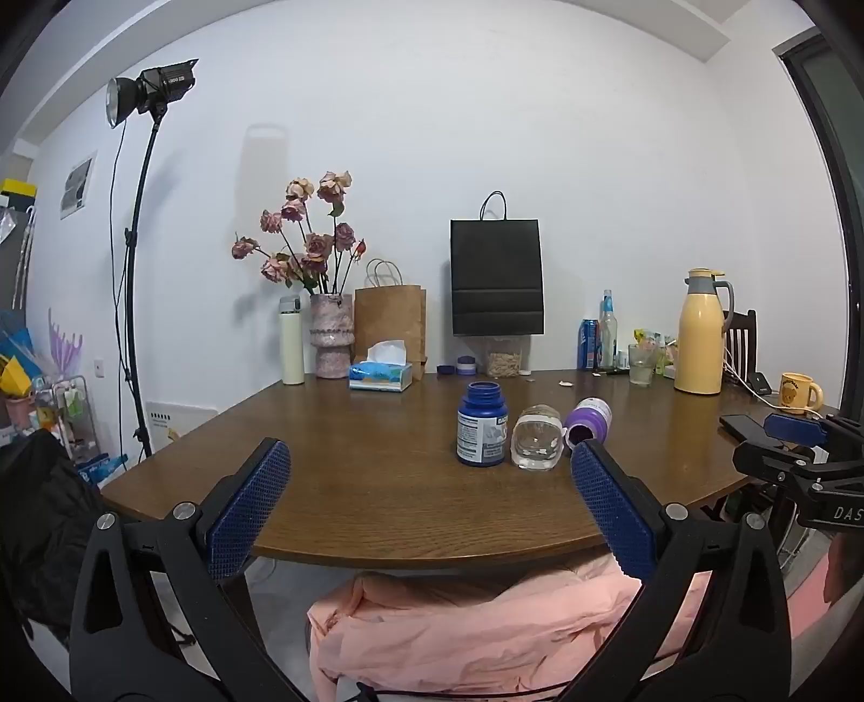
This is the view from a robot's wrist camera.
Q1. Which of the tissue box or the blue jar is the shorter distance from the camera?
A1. the blue jar

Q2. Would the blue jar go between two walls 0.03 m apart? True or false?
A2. false

